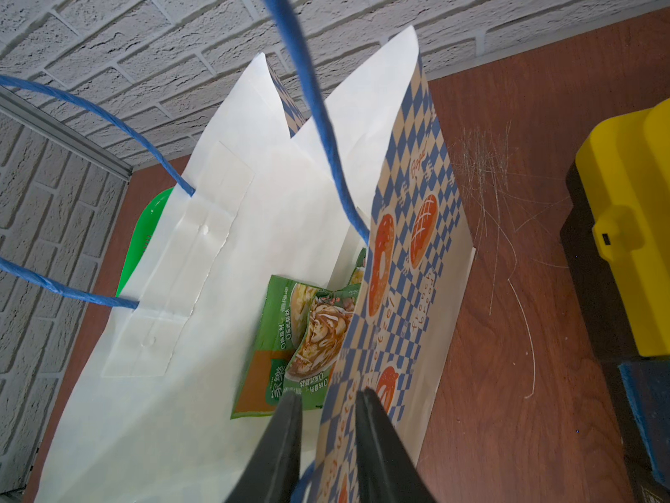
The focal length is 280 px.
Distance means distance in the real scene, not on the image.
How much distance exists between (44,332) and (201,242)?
2.417 feet

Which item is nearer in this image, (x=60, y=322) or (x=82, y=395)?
(x=82, y=395)

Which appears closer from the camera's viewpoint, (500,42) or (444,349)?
(444,349)

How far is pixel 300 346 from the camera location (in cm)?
28.6

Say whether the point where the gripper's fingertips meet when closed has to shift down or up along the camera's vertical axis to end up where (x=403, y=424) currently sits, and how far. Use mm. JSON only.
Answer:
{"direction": "down", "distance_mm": 76}

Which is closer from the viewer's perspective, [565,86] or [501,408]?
[501,408]

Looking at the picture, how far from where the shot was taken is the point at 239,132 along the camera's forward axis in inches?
7.75

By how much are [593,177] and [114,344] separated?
0.346m

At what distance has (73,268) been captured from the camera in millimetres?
696

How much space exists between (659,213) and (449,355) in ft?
0.711

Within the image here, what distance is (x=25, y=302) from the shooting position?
2.029ft

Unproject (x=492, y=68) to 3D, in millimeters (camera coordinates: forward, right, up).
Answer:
(419, 234, 254)

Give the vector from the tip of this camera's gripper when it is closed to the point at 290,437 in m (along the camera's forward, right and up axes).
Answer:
(-0.020, -0.012, 0.003)

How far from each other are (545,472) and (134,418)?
35.4 centimetres

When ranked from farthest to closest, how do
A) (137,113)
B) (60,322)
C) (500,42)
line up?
(60,322) > (137,113) > (500,42)

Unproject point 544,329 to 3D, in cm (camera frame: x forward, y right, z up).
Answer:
(29.7, 21.8, -7.6)

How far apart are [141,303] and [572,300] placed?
393 millimetres

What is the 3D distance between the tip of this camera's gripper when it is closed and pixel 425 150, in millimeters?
109

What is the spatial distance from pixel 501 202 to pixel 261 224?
295mm

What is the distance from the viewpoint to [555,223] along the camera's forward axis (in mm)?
322

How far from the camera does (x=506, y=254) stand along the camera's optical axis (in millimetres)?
333

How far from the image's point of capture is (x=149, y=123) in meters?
0.642

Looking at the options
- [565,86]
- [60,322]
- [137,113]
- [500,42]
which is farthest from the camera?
[60,322]

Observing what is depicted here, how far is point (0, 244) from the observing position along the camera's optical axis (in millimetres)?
590

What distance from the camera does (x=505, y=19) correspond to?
1.333 ft

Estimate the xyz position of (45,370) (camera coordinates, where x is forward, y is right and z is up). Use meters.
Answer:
(0.641, -0.665, -0.253)

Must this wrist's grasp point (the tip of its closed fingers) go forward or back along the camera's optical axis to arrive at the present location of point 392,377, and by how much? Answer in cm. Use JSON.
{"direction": "forward", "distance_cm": 6.8}
